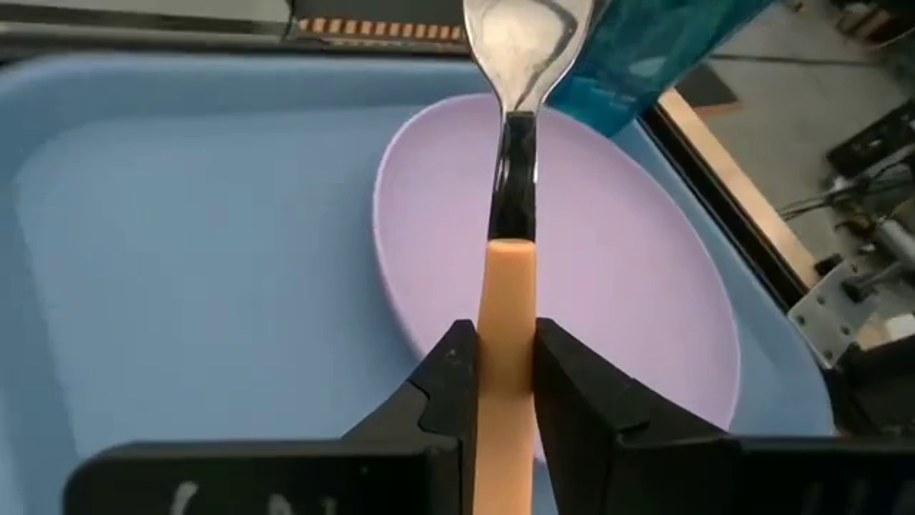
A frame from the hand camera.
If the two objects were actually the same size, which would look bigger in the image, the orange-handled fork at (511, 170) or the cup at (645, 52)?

the orange-handled fork

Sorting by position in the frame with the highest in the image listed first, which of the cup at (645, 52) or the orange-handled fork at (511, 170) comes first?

the cup

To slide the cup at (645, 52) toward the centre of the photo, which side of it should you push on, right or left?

right

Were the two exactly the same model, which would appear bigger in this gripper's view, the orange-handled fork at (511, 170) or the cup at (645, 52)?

the orange-handled fork

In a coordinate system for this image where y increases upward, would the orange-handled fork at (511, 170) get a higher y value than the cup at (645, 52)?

no

